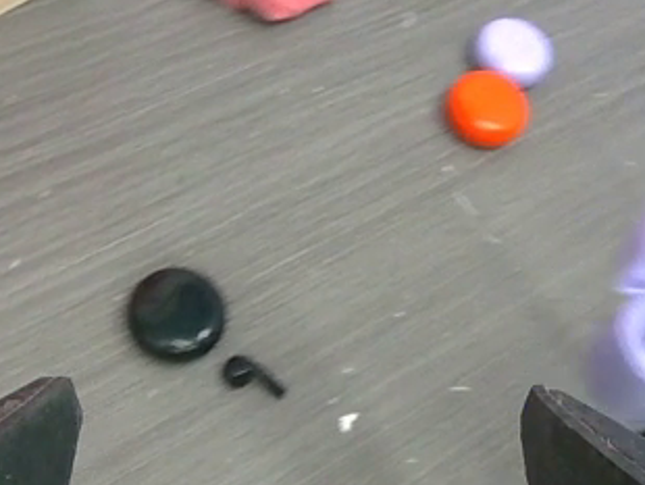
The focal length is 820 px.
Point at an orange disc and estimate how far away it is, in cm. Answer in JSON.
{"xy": [485, 105], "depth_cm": 48.3}
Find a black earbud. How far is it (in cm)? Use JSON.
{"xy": [240, 371], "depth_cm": 39.8}
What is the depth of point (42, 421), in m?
0.131
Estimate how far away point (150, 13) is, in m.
0.485
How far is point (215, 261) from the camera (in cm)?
43.0
